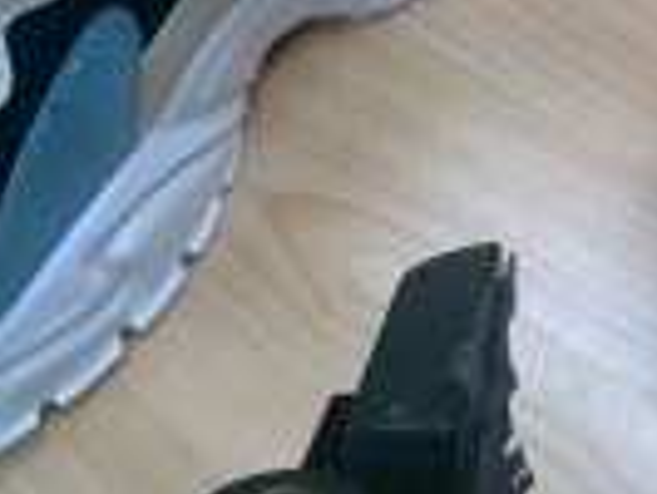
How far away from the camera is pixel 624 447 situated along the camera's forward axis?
0.183m

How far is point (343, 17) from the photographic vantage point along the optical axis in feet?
0.760

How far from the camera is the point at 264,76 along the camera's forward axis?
23.5cm

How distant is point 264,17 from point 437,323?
0.442 feet

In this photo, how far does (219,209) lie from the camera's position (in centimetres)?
22.1

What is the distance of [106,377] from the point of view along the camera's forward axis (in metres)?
0.214

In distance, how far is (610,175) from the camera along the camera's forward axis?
206 mm

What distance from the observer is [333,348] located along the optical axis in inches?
8.07

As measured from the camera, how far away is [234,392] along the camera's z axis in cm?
20.6

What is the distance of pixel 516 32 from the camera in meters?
0.225

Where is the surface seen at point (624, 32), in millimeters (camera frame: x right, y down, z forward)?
(62, -45, 219)

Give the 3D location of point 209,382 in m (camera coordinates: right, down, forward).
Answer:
(-0.021, 0.025, 0.208)

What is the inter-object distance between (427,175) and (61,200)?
2.66 inches

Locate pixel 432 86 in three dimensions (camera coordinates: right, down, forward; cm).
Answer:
(2.2, -3.3, 22.4)

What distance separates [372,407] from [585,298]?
0.126m

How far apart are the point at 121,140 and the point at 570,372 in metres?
0.088

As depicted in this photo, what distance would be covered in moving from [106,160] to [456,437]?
0.132 metres
